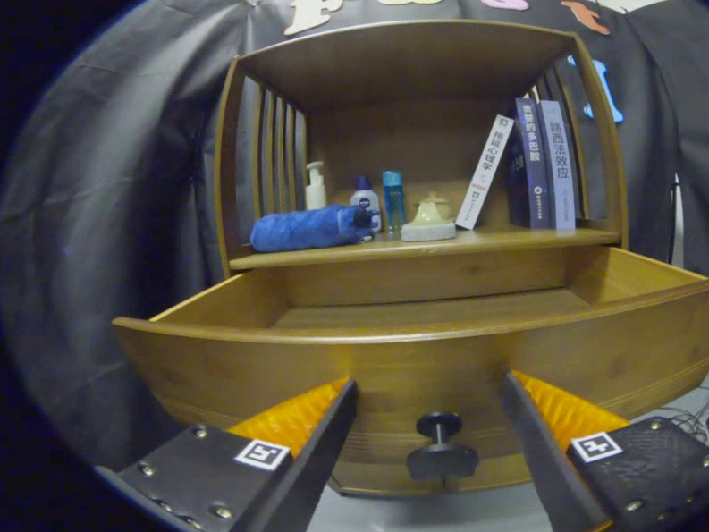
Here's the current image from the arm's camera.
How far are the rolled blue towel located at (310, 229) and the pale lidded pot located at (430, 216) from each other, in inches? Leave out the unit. 6.4
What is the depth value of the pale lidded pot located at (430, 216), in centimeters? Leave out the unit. 36.6
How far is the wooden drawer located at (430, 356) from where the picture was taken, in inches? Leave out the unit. 5.3
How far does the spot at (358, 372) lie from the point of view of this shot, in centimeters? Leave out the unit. 14.4
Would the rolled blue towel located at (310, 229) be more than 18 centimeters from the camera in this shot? yes
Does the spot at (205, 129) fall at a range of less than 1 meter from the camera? yes
